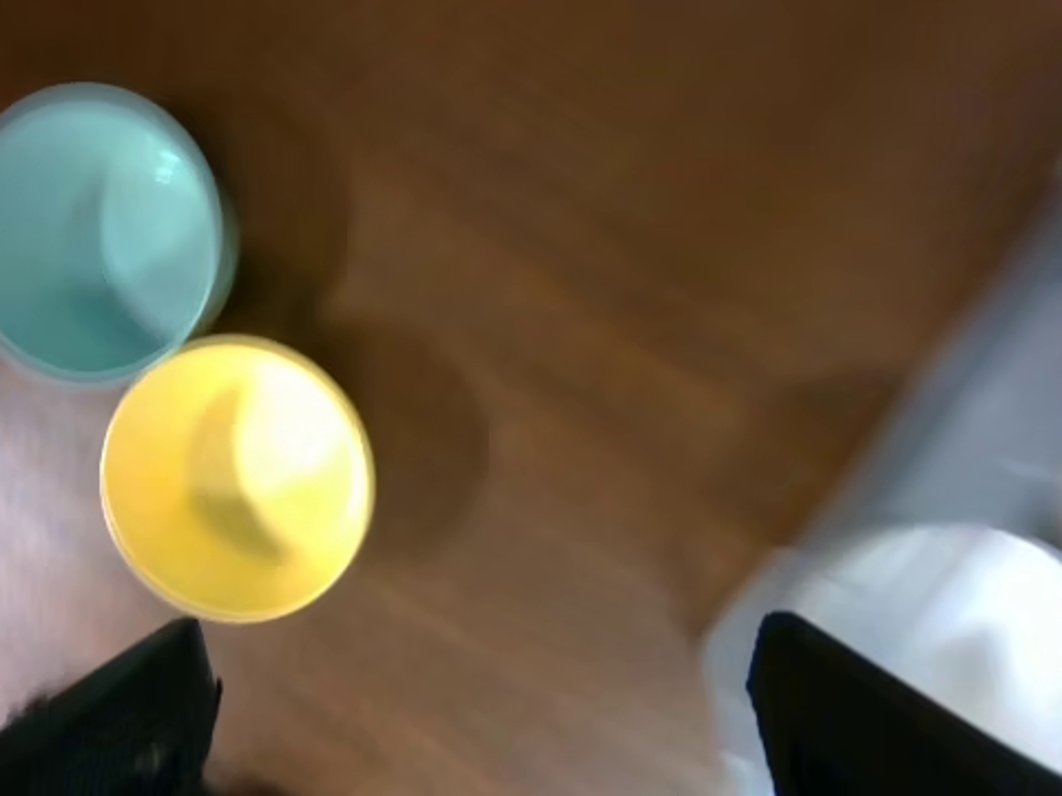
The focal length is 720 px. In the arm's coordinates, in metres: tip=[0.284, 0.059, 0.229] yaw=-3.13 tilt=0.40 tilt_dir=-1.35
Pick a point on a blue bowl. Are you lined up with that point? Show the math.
Blue bowl: pixel (94, 228)
Spot straight below the gripper: (534, 438)
Offset right in the picture ≈ -0.213 m
Offset up in the picture ≈ 0.098 m
Picture right, in the arm's axes = (cos(yaw), sin(yaw)) = (cos(-3.13), sin(-3.13)) = (-1.000, -0.012)
Picture up, in the arm's axes = (-sin(yaw), cos(yaw)) = (0.012, -1.000)
Move = offset right × picture right + offset up × picture up = -0.213 × (-1.000, -0.012) + 0.098 × (0.012, -1.000) = (0.214, -0.095) m
New position = tip + move = (0.284, 0.059) + (0.214, -0.095) = (0.498, -0.036) m
Distance to move = √(0.214² + (-0.095)²) = 0.234 m
Lined up (within 0.02 m)? 0.234 ≥ 0.02, so no
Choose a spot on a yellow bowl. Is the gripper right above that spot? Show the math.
Yellow bowl: pixel (235, 461)
Spot straight below the gripper: (534, 438)
Offset right in the picture ≈ -0.144 m
Offset up in the picture ≈ -0.013 m
Picture right, in the arm's axes = (cos(yaw), sin(yaw)) = (cos(-3.13), sin(-3.13)) = (-1.000, -0.012)
Picture up, in the arm's axes = (-sin(yaw), cos(yaw)) = (0.012, -1.000)
Move = offset right × picture right + offset up × picture up = -0.144 × (-1.000, -0.012) + (-0.013) × (0.012, -1.000) = (0.144, 0.015) m
New position = tip + move = (0.284, 0.059) + (0.144, 0.015) = (0.428, 0.074) m
Distance to move = √(0.144² + 0.015²) = 0.145 m
Lined up (within 0.02 m)? 0.145 ≥ 0.02, so no
